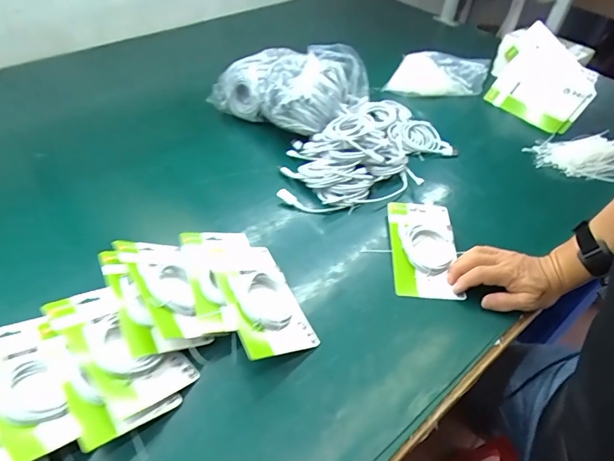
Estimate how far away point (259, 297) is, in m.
0.529
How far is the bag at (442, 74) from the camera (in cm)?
100.7
